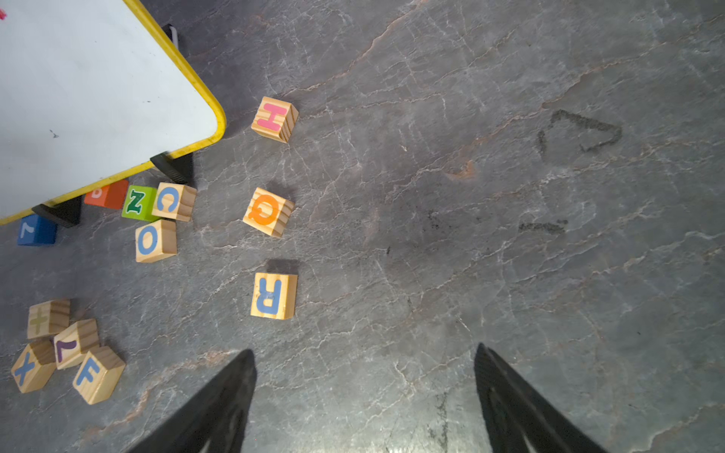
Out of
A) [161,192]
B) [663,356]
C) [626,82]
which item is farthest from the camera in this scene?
[161,192]

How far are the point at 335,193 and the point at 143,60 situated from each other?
0.502 feet

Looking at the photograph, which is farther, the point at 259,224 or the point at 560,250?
the point at 259,224

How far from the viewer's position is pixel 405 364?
6.81 inches

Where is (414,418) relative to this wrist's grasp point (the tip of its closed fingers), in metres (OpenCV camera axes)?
(0.032, 0.070, 0.071)

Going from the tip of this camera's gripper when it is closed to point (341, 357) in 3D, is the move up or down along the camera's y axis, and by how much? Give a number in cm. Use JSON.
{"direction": "down", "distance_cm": 4.2}

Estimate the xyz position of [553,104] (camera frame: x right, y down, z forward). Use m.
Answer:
(0.134, -0.077, 0.180)

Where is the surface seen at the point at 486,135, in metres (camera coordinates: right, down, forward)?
(0.090, -0.058, 0.187)

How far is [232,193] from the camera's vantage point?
230 millimetres

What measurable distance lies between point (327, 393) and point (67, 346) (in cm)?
24.4

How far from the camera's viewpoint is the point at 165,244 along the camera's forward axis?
0.224 meters

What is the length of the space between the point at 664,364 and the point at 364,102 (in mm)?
249

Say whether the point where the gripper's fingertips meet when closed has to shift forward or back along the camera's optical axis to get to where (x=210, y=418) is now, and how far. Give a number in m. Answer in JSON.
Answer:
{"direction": "back", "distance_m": 0.025}

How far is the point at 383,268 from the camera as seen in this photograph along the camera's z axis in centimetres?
18.8

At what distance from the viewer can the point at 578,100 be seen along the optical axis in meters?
0.176

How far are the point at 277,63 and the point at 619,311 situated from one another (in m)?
0.317

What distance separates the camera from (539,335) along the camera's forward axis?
158 mm

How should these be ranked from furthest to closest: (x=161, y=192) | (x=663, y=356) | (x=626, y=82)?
(x=161, y=192), (x=626, y=82), (x=663, y=356)

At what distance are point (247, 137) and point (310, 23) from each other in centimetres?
11.8

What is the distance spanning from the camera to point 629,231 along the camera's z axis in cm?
15.6

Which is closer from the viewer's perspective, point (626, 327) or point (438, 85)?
point (626, 327)

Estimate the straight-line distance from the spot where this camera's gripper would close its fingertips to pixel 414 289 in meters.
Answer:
0.092

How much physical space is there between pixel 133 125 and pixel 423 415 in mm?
295

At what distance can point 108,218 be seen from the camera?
0.859 ft

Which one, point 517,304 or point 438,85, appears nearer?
point 517,304

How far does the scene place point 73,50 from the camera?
0.536ft

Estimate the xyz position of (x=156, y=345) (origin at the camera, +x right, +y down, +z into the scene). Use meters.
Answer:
(-0.182, 0.102, 0.222)
